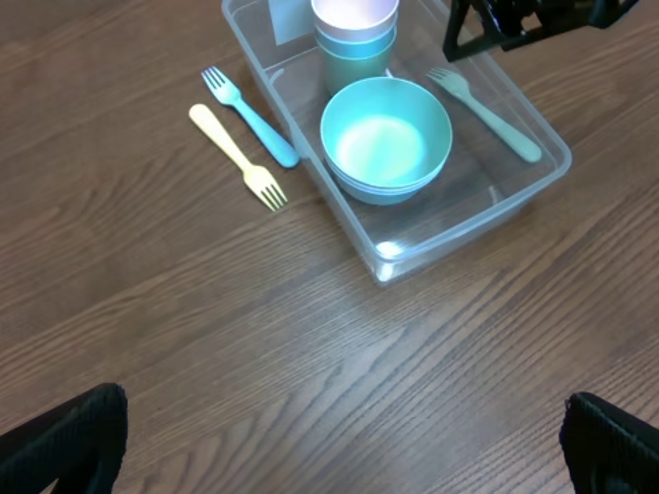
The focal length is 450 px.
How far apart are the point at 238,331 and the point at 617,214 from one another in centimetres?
38.6

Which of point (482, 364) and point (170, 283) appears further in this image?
point (170, 283)

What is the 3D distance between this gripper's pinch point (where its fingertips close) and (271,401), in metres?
0.311

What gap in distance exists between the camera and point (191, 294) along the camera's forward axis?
0.424 m

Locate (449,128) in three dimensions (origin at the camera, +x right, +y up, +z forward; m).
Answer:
(0.109, 0.108, 0.402)

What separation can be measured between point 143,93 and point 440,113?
33.7 cm

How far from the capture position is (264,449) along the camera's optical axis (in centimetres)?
37.1

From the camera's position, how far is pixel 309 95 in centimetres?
50.3

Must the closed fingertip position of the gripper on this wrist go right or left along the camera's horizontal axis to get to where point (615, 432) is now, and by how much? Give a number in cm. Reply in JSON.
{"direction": "right", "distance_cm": 4.7}

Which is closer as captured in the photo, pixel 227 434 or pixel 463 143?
pixel 227 434

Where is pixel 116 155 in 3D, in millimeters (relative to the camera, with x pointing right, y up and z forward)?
(-230, 98, 487)

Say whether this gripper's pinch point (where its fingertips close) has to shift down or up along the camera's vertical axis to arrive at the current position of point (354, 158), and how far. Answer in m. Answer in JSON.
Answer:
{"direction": "up", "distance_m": 0.123}

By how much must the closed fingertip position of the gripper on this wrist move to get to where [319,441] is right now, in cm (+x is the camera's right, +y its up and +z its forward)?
(-1.1, -12.8, 27.6)

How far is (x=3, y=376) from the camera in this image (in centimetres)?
40.5

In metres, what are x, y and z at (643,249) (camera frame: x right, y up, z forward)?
(0.303, -0.002, 0.416)

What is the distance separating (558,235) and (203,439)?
1.231 ft

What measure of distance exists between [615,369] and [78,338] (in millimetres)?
482

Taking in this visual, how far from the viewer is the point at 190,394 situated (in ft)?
1.282

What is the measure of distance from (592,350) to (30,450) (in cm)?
42.6

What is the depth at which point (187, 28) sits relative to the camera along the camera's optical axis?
0.551m

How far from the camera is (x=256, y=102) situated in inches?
19.81

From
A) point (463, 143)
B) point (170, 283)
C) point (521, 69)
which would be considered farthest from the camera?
point (521, 69)

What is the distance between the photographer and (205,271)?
43.2cm

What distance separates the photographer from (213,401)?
0.388 metres

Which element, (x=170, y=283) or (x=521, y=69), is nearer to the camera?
(x=170, y=283)

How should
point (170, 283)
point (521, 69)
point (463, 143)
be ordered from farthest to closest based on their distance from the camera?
point (521, 69)
point (463, 143)
point (170, 283)

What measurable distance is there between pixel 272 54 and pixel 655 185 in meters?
0.431
